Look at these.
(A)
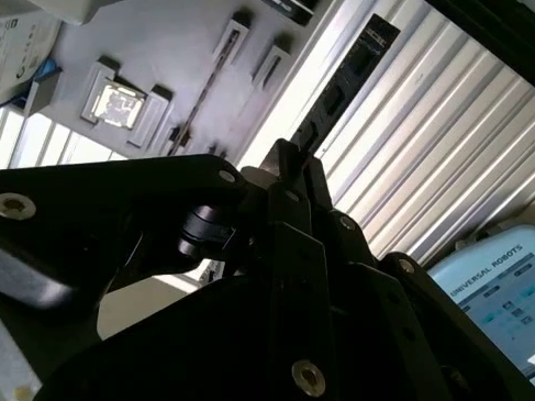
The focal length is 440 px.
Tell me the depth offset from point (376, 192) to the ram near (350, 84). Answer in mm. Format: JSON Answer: {"answer_mm": -271}
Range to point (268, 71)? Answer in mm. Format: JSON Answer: {"answer_mm": 343}
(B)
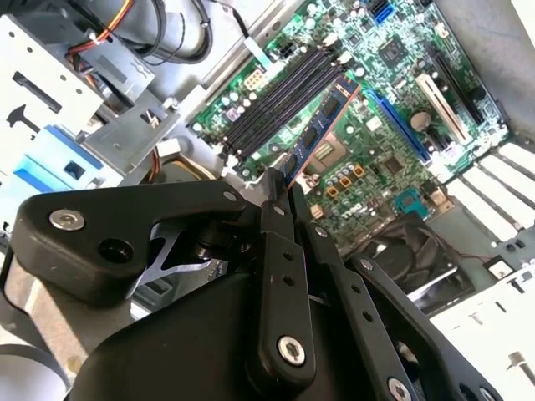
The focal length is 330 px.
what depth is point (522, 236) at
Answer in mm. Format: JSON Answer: {"answer_mm": 274}
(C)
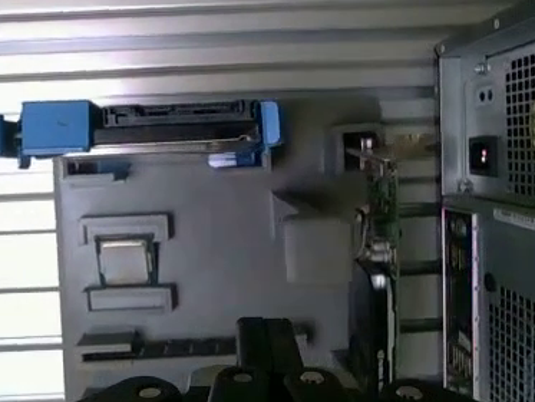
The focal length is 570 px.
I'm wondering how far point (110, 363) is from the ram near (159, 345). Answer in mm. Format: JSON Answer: {"answer_mm": 34}
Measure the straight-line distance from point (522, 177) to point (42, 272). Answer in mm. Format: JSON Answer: {"answer_mm": 298}
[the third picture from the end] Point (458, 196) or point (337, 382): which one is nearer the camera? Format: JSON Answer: {"answer": "point (337, 382)"}
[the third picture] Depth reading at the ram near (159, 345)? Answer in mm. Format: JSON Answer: {"answer_mm": 371}
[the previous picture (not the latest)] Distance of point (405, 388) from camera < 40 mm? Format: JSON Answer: {"answer": false}
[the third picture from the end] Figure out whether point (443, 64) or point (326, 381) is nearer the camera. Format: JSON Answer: {"answer": "point (326, 381)"}
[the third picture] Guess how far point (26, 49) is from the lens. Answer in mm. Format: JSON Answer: {"answer_mm": 359}
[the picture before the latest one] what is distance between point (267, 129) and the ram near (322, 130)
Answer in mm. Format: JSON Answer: {"answer_mm": 202}
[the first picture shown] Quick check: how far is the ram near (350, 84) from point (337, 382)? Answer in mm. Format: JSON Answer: {"answer_mm": 96}
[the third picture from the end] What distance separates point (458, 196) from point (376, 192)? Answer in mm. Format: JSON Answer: {"answer_mm": 78}
